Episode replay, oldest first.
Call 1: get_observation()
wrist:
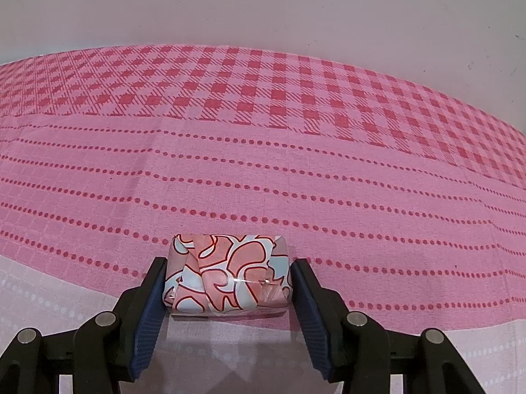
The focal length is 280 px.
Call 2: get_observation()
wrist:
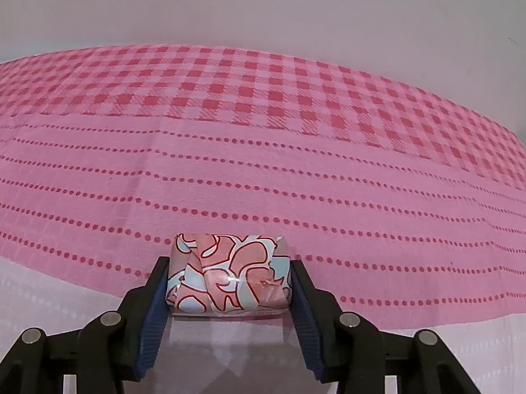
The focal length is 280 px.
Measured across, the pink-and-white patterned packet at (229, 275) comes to 33 mm.
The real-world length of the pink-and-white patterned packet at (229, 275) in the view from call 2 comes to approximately 47 mm.
